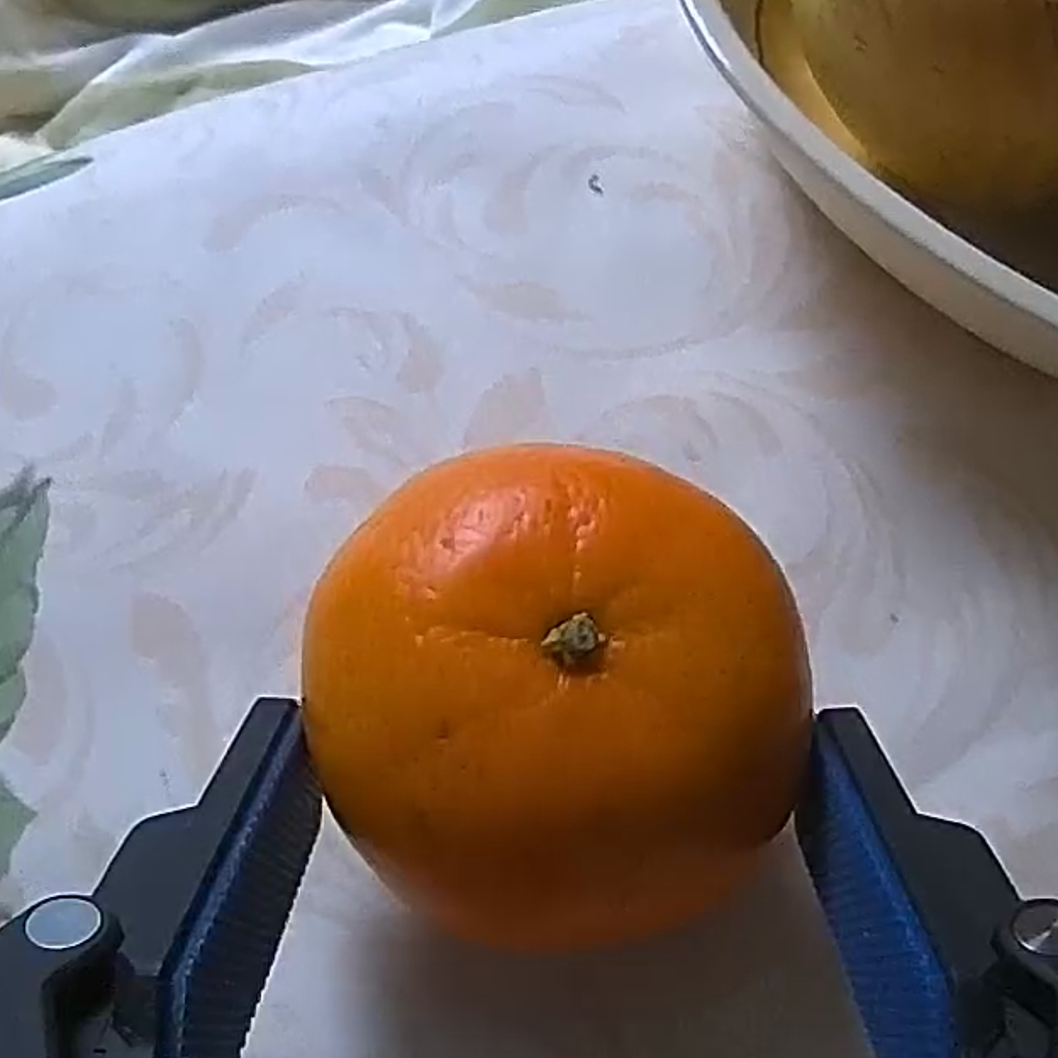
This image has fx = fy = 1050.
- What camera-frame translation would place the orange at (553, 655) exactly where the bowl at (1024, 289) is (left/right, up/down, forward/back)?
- 2.5 inches right, 1.6 inches up and 1.3 inches forward
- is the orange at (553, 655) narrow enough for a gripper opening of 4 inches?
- yes
